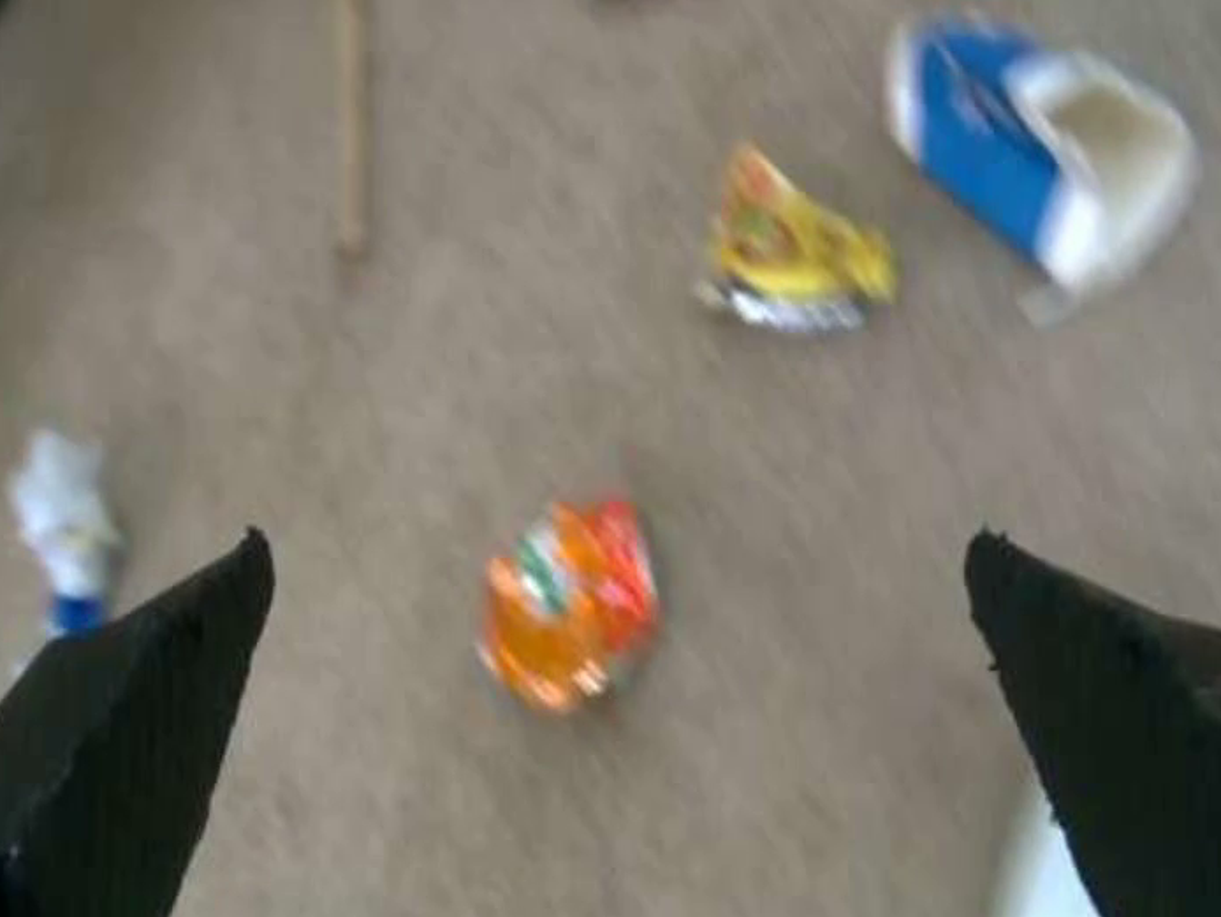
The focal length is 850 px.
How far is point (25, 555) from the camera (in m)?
0.747
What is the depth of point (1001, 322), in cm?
40.0
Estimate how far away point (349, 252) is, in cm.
63.8
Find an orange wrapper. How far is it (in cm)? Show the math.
Location: (569, 602)
Edge pixels: (484, 607), (657, 607)
Span in pixels = 657 − 484 = 173 px
True span ≈ 9.0 cm
Depth = focal length × true span / span in pixels = 850 × 9.0 / 173 = 44.2 cm
